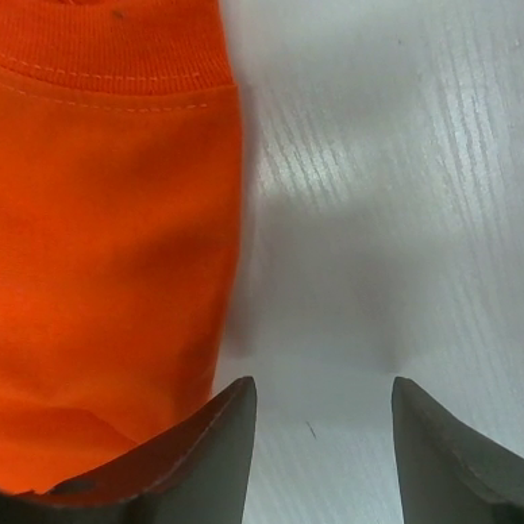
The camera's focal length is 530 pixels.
> Does the bright orange t-shirt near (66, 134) lie closer than 0.06 metres to the tips of the claw? Write 1 for yes and 0 for no.
0
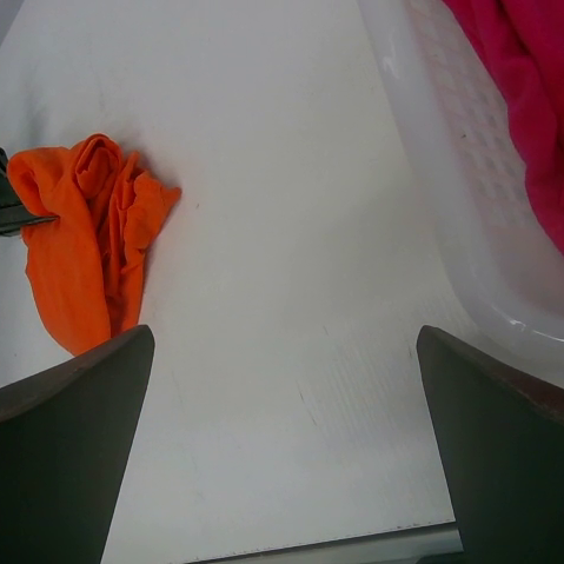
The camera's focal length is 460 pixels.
> Does the cloth near (86, 254) lie closer than 0.5 metres to the tips of the claw? Write 1 for yes and 0 for no.
1
